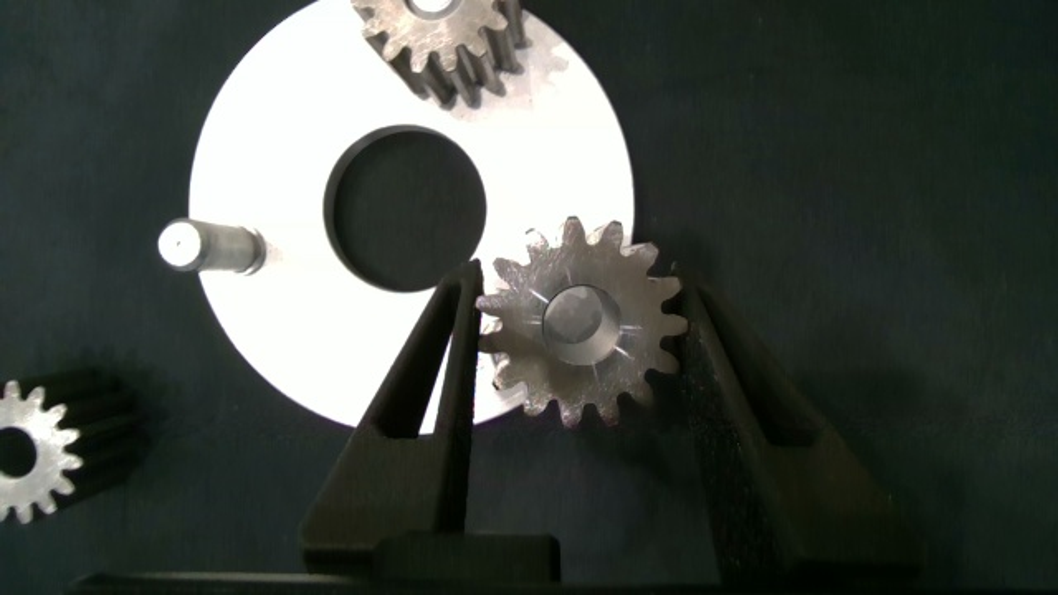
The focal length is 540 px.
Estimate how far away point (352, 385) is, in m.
0.16
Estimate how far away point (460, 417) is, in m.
0.09
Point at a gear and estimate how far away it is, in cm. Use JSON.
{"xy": [586, 323], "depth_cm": 10.5}
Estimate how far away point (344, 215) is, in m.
0.17
